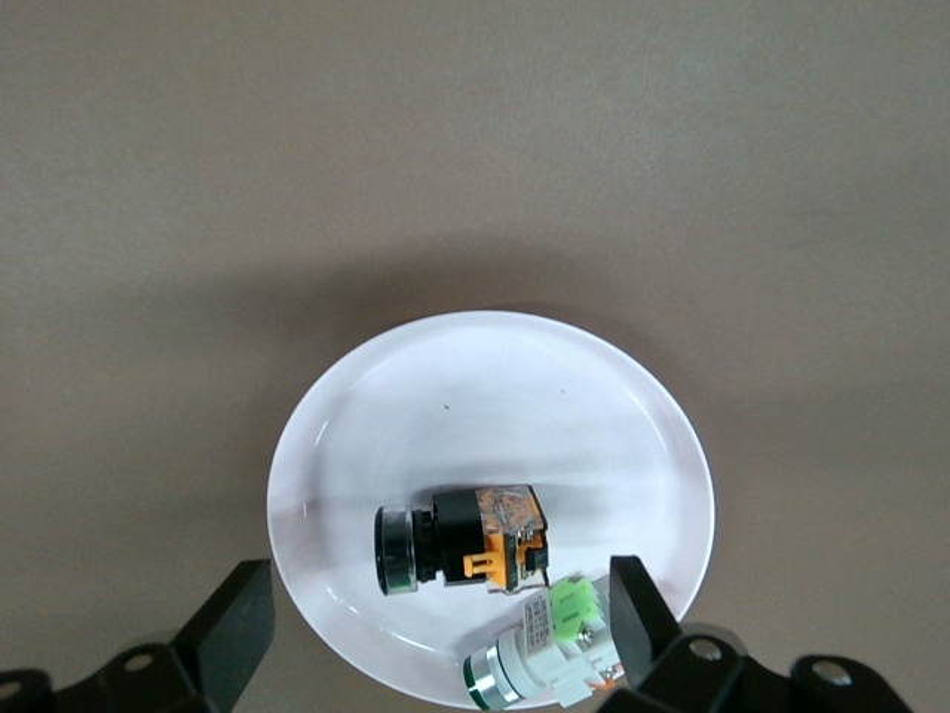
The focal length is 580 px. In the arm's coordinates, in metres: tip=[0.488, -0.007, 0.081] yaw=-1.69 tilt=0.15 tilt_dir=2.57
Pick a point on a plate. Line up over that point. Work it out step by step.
Plate: pixel (490, 392)
Going straight down, the gripper lands at: (464, 446)
Offset right in the image ≈ 0.012 m
Offset up in the image ≈ 0.025 m
Image right, in the arm's axes = (cos(yaw), sin(yaw)) = (cos(-1.69), sin(-1.69)) = (-0.119, -0.993)
Image up, in the arm's axes = (-sin(yaw), cos(yaw)) = (0.993, -0.119)
Move = offset right × image right + offset up × image up = 0.012 × (-0.119, -0.993) + 0.025 × (0.993, -0.119) = (0.023, -0.015) m
Target = tip + move = (0.488, -0.007) + (0.023, -0.015) = (0.511, -0.022) m
Distance to move = √(0.023² + (-0.015)²) = 0.027 m
Already lined up (within 0.02 m)? 0.027 ≥ 0.02, so no
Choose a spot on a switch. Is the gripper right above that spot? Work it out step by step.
Switch: pixel (462, 539)
Going straight down, the gripper lands at: (464, 446)
Offset right in the image ≈ 0.002 m
Offset up in the image ≈ -0.024 m
Image right, in the arm's axes = (cos(yaw), sin(yaw)) = (cos(-1.69), sin(-1.69)) = (-0.119, -0.993)
Image up, in the arm's axes = (-sin(yaw), cos(yaw)) = (0.993, -0.119)
Move = offset right × image right + offset up × image up = 0.002 × (-0.119, -0.993) + (-0.024) × (0.993, -0.119) = (-0.024, 0.001) m
Target = tip + move = (0.488, -0.007) + (-0.024, 0.001) = (0.464, -0.006) m
Distance to move = √((-0.024)² + 0.001²) = 0.024 m
Lined up (within 0.02 m)? 0.024 ≥ 0.02, so no
